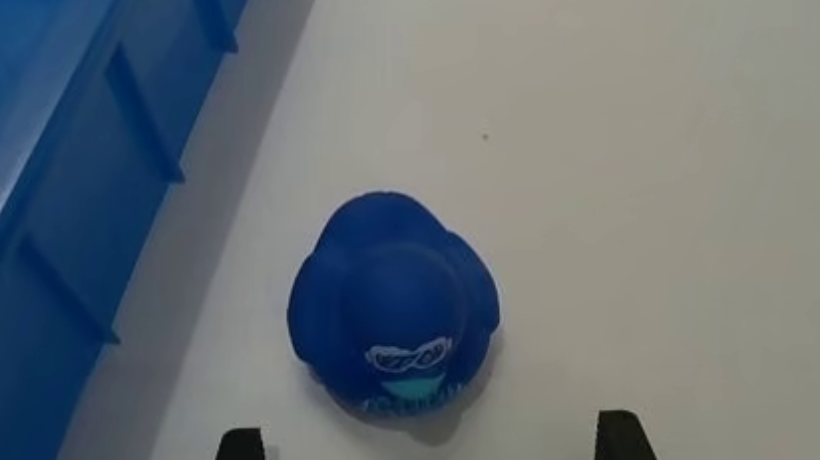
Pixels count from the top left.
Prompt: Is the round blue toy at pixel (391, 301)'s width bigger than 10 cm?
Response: no

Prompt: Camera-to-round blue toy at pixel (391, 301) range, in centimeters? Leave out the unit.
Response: 15.1

